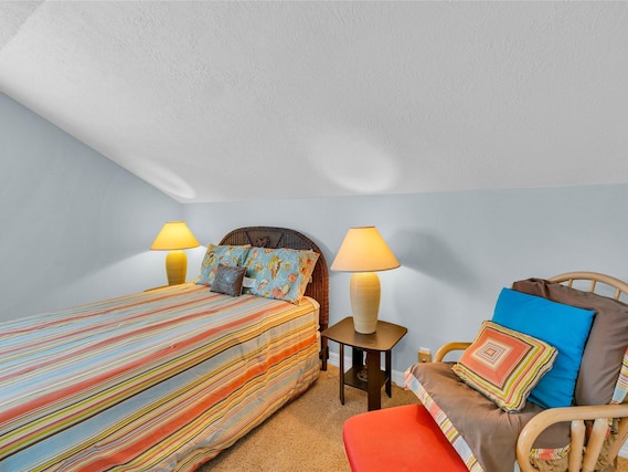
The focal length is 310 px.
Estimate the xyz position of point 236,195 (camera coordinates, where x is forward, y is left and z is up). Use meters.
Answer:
(3.13, 0.77, 0.41)

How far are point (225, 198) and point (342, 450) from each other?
2511 mm

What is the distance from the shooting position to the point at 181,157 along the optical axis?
9.00 ft

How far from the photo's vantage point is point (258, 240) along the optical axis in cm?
301

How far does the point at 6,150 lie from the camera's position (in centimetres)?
269

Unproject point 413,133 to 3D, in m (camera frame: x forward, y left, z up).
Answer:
(1.67, -0.55, 0.57)

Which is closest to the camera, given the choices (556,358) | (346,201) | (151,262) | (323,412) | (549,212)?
(556,358)

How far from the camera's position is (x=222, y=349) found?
1.69m

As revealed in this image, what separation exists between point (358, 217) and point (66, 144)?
2833 mm

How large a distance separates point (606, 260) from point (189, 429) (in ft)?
7.46

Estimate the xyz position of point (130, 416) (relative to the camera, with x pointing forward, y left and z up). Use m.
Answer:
(1.30, 0.75, -0.74)

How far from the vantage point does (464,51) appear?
47.3 inches

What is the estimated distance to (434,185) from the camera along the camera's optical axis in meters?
2.01

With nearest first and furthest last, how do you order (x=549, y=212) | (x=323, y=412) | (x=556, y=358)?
(x=556, y=358), (x=549, y=212), (x=323, y=412)

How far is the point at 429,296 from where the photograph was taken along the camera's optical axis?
213cm

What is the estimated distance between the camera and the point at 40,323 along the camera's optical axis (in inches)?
76.5

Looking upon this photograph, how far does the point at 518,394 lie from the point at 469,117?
4.00 ft

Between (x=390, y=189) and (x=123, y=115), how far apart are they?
2089 mm

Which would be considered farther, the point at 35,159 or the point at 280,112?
the point at 35,159

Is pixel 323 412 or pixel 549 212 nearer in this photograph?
pixel 549 212

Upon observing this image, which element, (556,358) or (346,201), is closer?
(556,358)

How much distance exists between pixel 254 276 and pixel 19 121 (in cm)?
244

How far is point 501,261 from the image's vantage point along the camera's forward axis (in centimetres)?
184
